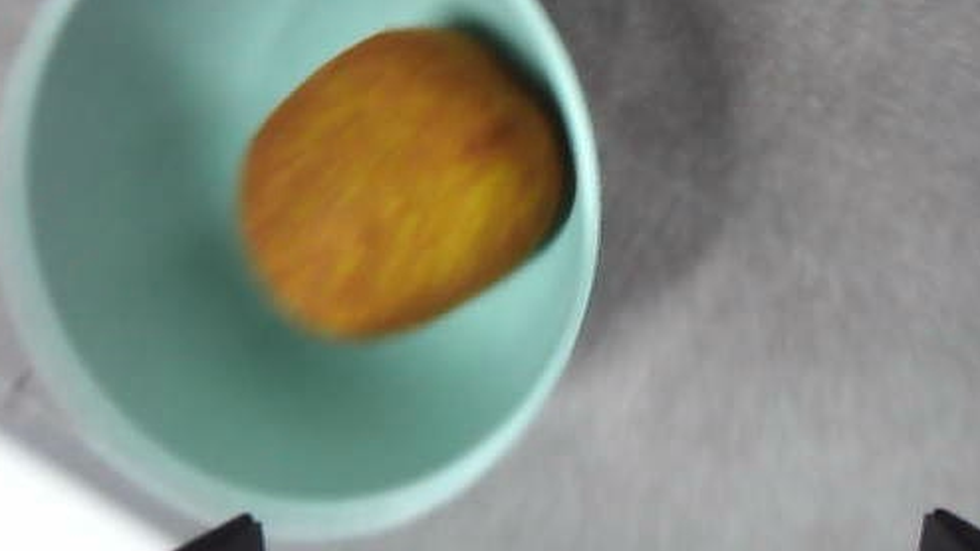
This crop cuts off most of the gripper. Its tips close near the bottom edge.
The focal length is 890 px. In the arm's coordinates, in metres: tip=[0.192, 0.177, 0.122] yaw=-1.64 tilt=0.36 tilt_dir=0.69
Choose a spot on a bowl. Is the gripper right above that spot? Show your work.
Bowl: pixel (139, 250)
Spot straight below the gripper: (691, 411)
Offset right in the picture ≈ -0.117 m
Offset up in the picture ≈ 0.036 m
Picture right, in the arm's axes = (cos(yaw), sin(yaw)) = (cos(-1.64), sin(-1.64)) = (-0.069, -0.998)
Picture up, in the arm's axes = (-sin(yaw), cos(yaw)) = (0.998, -0.069)
Move = offset right · picture right + offset up · picture up = -0.117 · (-0.069, -0.998) + 0.036 · (0.998, -0.069) = (0.044, 0.114) m
Target = tip + move = (0.192, 0.177) + (0.044, 0.114) = (0.236, 0.291) m
Length of the move = √(0.044² + 0.114²) = 0.122 m
Lined up (within 0.02 m)? 0.122 ≥ 0.02, so no
